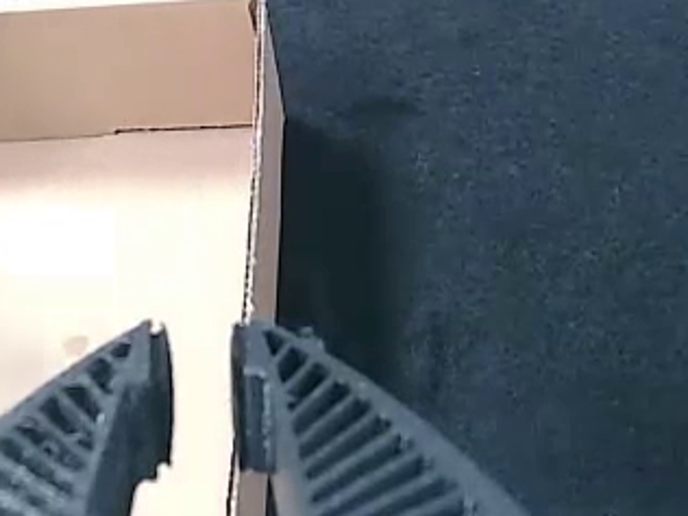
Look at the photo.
Q1. depth of the point at 295,157
Report lengths in cm. Round it. Write numbers in words.
A1. Twenty-eight centimetres.

Q2. depth of the point at 144,223
Report lengths in cm. Round it. Write numbers in words.
A2. Twenty-eight centimetres.

Q3. depth of the point at 571,286
Report lengths in cm. Round it. Write numbers in words.
A3. Twenty-five centimetres.

